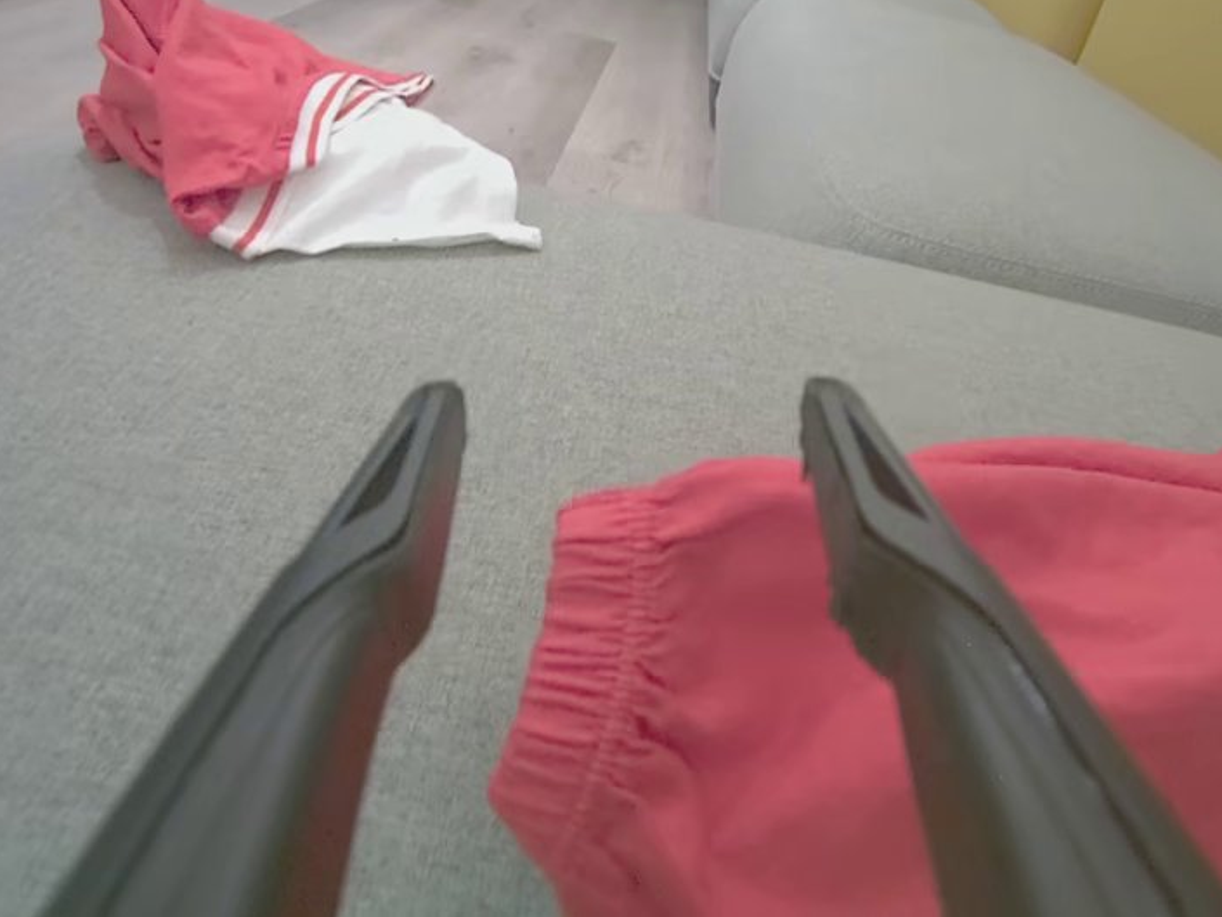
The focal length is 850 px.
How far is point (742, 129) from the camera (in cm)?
106.3
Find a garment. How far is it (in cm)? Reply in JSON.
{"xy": [300, 160], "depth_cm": 34.1}
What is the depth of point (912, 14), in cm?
134.8
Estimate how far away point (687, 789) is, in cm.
14.4
